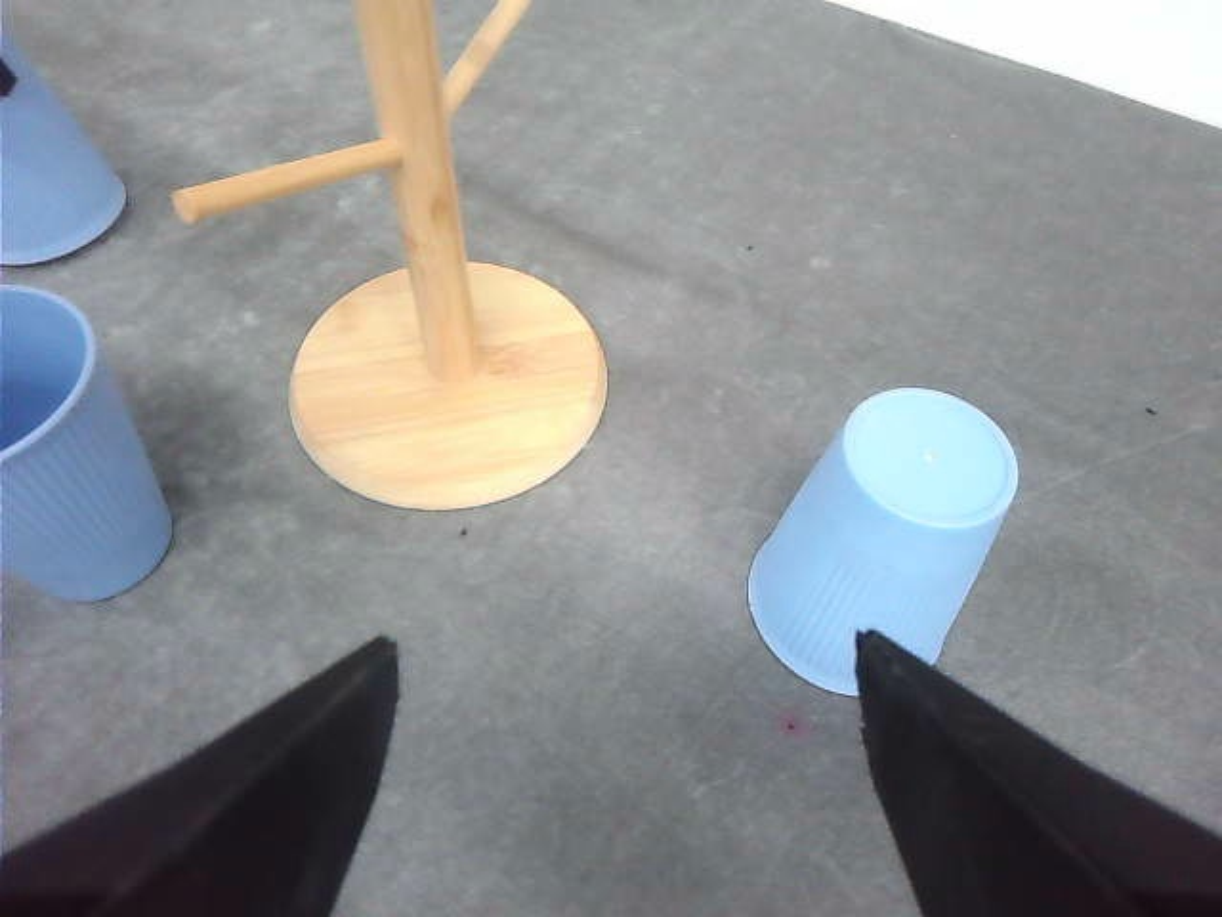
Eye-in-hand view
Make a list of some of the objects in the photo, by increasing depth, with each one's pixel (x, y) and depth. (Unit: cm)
1. blue plastic cup: [892, 528]; 27.5 cm
2. blue plastic cup: [84, 516]; 30.7 cm
3. wooden mug rack: [442, 381]; 40.9 cm
4. blue plastic cup: [58, 193]; 44.3 cm

